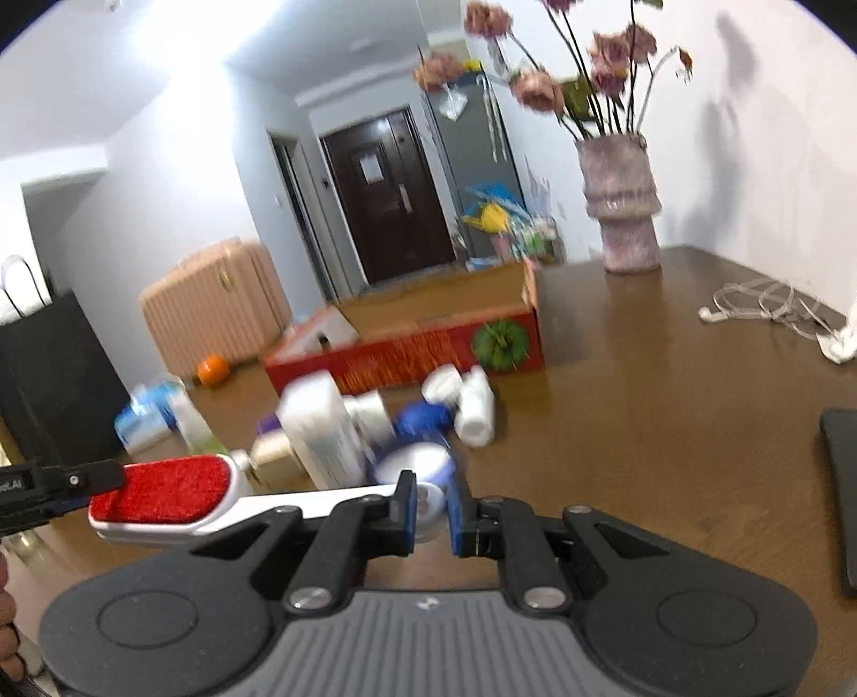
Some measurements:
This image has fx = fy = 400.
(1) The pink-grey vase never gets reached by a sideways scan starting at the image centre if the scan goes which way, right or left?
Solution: left
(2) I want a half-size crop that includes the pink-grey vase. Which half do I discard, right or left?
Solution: left
